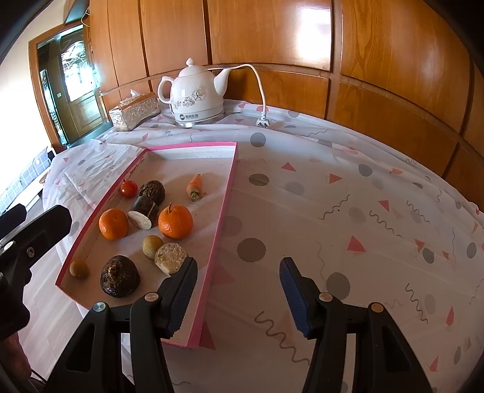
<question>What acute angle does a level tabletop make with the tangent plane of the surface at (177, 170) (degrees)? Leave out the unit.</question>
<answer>3</answer>
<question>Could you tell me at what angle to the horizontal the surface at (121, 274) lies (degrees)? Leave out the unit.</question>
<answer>23</answer>
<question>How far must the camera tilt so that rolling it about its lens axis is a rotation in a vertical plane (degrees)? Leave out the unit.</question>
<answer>43</answer>
